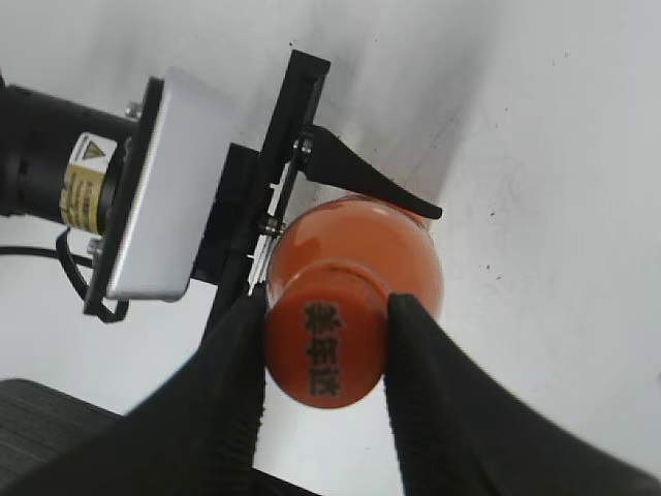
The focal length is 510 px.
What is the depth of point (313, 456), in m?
0.37
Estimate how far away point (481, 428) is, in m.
0.07
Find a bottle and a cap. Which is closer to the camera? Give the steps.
Bottle: at (356, 250), depth ~ 15.4 cm
Cap: at (326, 324), depth ~ 11.0 cm
Compare the depths: 11.0 < 15.4
Answer: cap
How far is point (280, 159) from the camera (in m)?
0.22
